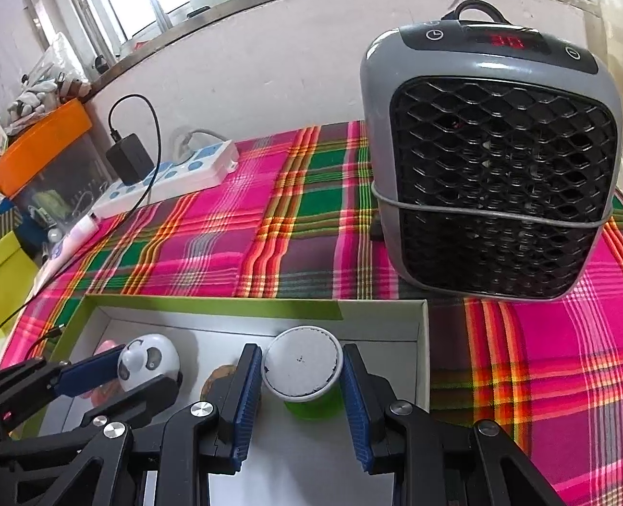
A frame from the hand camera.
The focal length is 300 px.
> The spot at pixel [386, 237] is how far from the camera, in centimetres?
approximately 14.4 cm
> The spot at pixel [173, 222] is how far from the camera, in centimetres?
approximately 28.7 cm
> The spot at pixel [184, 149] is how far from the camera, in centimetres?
approximately 34.3 cm
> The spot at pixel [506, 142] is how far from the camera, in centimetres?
approximately 8.0 cm
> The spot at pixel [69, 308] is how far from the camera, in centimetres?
approximately 24.1 cm
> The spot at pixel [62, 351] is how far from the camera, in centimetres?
approximately 15.2 cm
